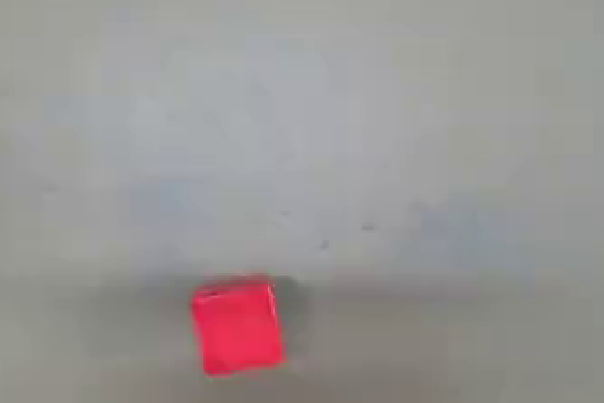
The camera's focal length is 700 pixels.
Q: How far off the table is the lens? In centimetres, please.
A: Roughly 50.8 centimeters
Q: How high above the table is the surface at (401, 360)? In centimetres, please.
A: Roughly 0.0 centimeters
